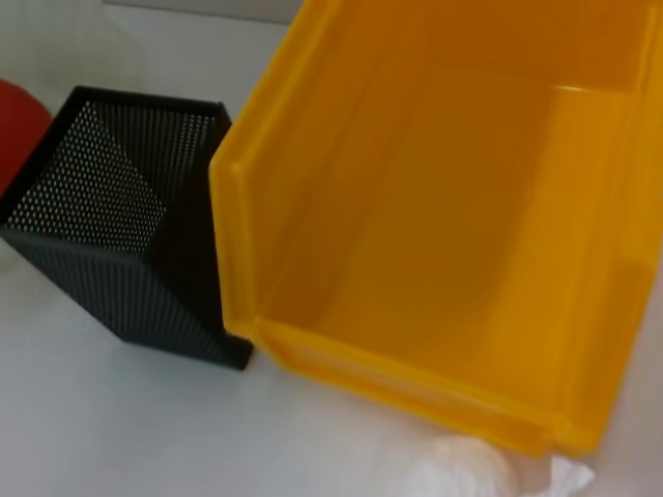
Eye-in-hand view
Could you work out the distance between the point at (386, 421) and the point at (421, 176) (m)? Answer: 0.137
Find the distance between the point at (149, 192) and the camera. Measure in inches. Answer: 12.3
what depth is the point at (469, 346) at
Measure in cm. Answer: 28.9
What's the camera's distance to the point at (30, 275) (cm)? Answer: 36.1
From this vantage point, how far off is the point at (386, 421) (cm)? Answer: 27.9
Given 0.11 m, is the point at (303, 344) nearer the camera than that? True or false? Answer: false
